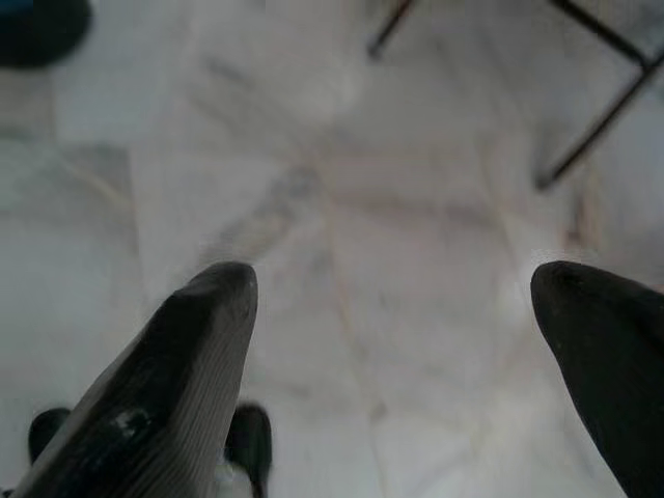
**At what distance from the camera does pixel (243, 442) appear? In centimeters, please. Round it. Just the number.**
61

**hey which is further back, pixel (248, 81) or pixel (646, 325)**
pixel (248, 81)

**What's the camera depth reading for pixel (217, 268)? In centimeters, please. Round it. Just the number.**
9

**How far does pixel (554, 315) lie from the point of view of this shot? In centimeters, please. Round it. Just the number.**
9

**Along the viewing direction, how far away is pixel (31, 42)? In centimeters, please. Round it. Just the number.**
81

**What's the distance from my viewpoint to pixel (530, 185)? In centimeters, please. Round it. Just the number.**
83

